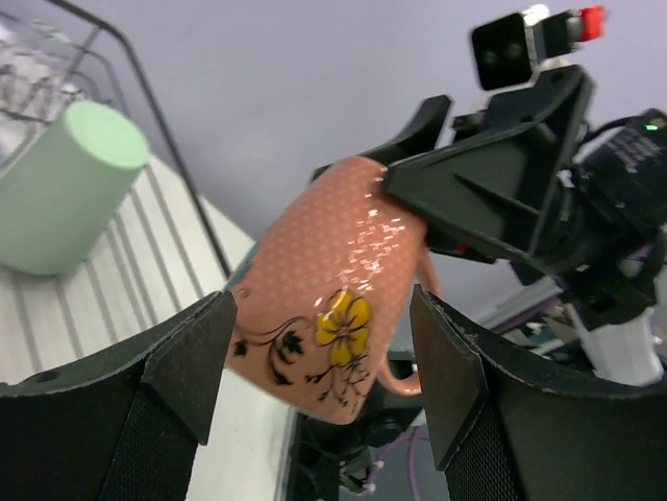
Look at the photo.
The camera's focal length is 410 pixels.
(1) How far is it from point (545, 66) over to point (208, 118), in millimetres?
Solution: Straight line: 473 mm.
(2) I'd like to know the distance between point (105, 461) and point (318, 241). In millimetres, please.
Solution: Somewhere around 104 mm.
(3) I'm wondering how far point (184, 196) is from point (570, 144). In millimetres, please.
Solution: About 497 mm apart.
